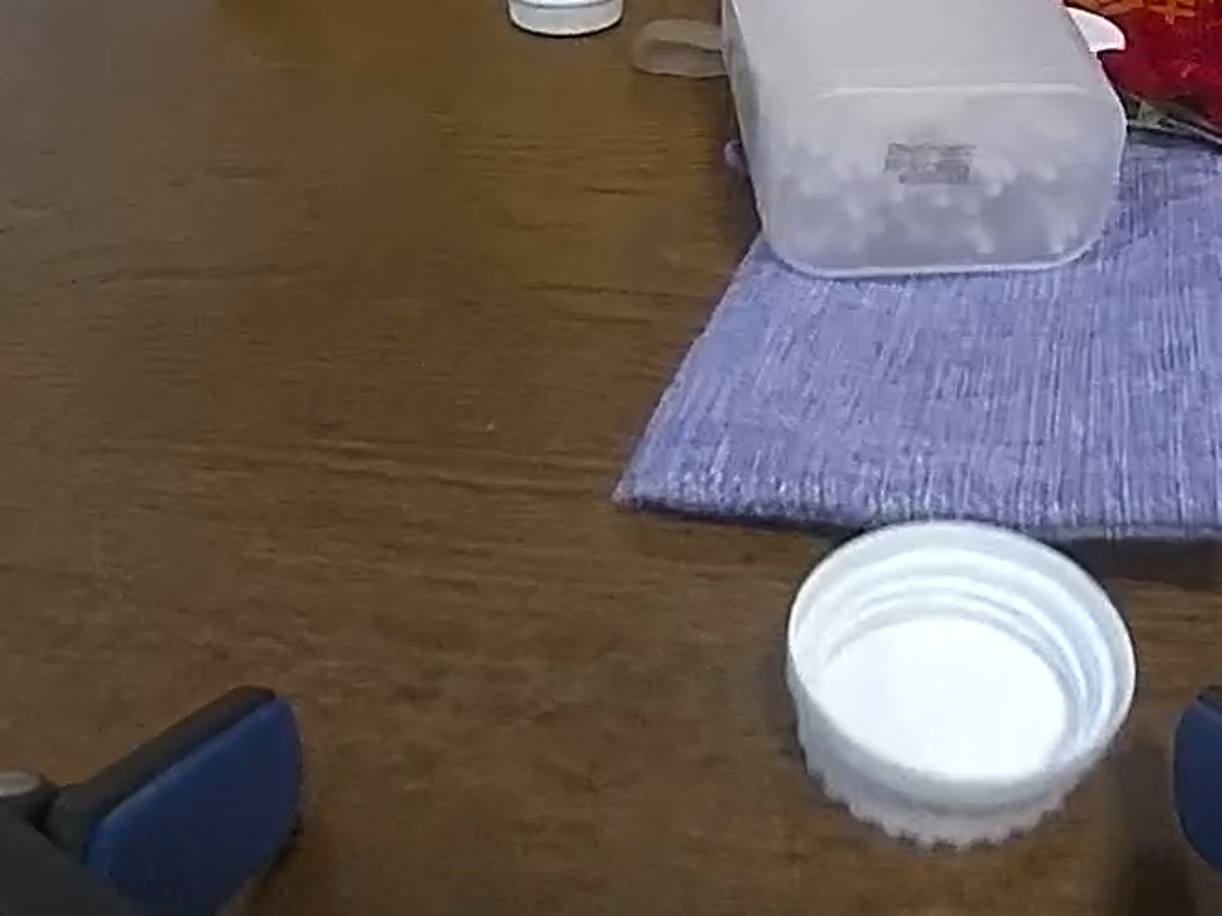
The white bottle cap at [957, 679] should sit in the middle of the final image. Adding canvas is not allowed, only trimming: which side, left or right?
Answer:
left
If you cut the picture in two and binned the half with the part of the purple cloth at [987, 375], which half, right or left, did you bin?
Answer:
right
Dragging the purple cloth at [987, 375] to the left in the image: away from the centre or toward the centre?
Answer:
toward the centre
